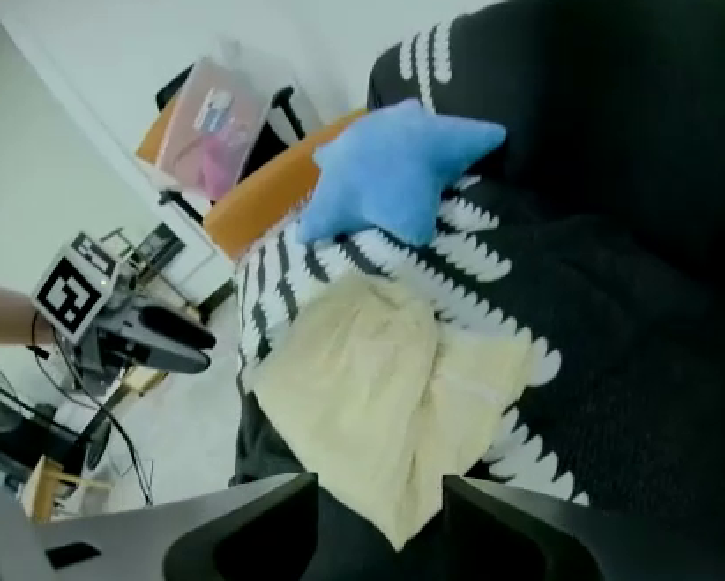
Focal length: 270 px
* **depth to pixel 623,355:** 0.164 meters
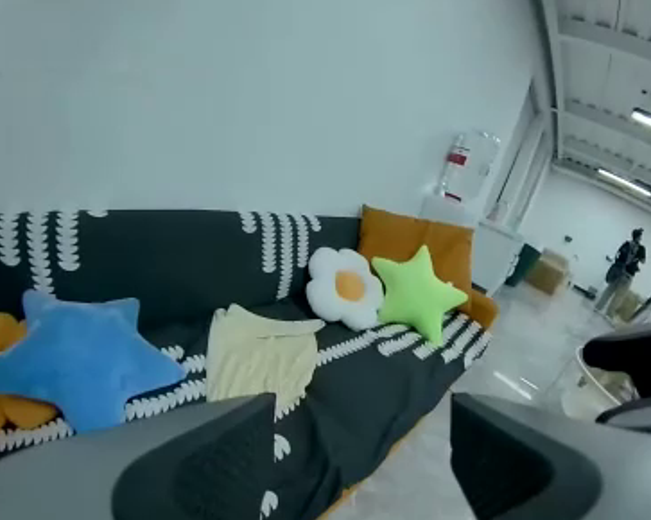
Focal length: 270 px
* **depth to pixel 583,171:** 3.737 meters
